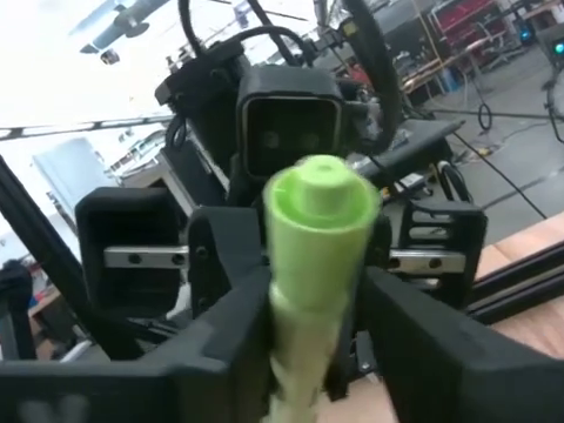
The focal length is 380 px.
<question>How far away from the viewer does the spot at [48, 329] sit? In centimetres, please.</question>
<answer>376.5 centimeters or so.</answer>
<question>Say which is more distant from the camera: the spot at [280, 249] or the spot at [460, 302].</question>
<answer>The more distant is the spot at [460, 302].</answer>
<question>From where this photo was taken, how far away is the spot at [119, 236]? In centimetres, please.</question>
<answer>It's about 18.2 centimeters away.</answer>
